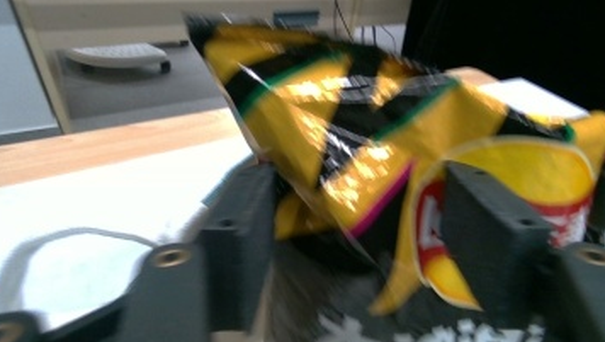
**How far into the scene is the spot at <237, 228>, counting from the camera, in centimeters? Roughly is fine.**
7 cm

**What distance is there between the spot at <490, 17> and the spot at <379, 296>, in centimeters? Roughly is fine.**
135 cm

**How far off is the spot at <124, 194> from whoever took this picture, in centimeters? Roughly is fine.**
32 cm

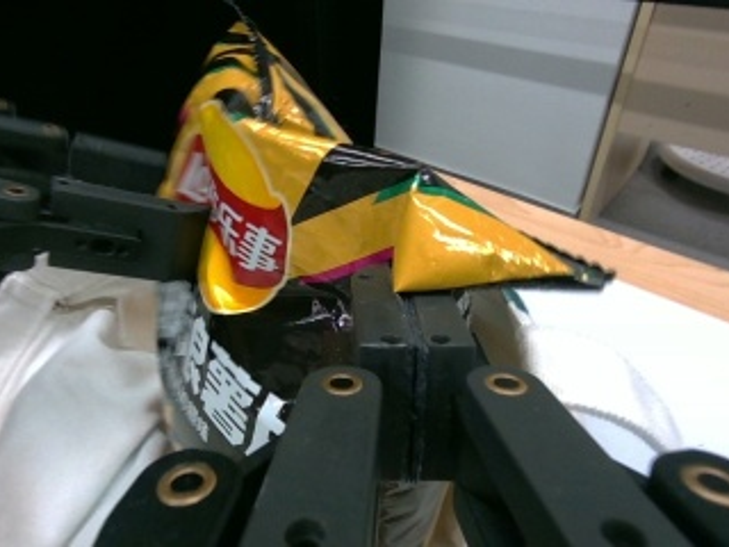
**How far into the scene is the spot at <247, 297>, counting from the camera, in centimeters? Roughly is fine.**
14 cm

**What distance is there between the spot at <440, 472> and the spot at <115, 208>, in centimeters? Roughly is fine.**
11 cm

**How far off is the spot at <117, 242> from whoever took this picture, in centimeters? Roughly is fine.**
14 cm

